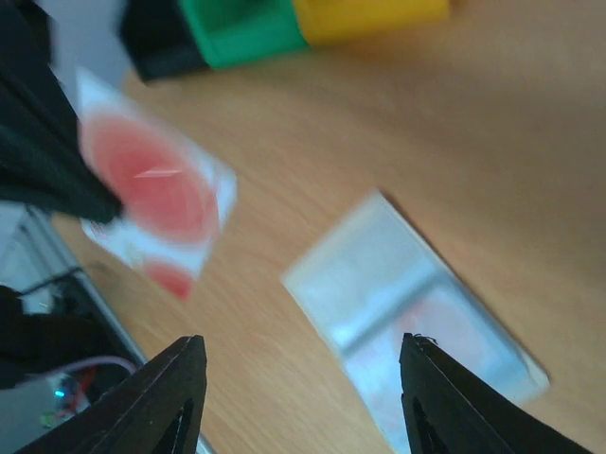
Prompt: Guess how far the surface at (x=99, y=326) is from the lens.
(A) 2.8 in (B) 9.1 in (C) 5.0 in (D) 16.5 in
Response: D

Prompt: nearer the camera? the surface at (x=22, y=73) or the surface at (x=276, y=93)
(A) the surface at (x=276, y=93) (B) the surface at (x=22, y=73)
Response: B

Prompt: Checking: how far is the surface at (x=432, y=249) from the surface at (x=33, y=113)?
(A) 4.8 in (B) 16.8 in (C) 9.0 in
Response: C

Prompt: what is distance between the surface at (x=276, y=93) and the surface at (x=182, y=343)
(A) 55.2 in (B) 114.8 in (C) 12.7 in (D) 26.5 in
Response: C

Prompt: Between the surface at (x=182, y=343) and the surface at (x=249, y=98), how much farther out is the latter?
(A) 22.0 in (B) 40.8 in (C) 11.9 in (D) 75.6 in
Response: C

